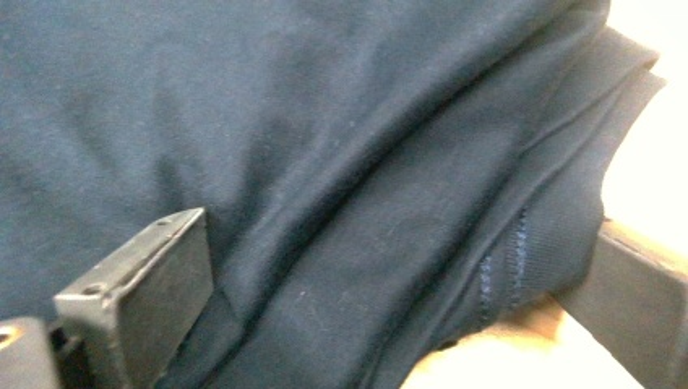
1. Could you estimate how far the cloth near (325, 122) is from the camera? In cm, please. Return JSON.
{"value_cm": 9.3}
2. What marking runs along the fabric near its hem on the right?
Two rows of blue stitching
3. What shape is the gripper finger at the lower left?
It is a blocky, rectangular bar with straight edges.
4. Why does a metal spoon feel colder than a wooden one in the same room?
Metal conducts heat away from your hand faster than wood does.
5. What's the distance from my viewpoint to the spot at pixel (627, 73)? In cm, please. Return JSON.
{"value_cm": 8.9}
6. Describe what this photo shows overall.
A crumpled dark navy fabric fills most of the view, with folds running diagonally across it. Dark gripper fingers show at the lower left and right edges, and a bright, pale surface is visible on the right.
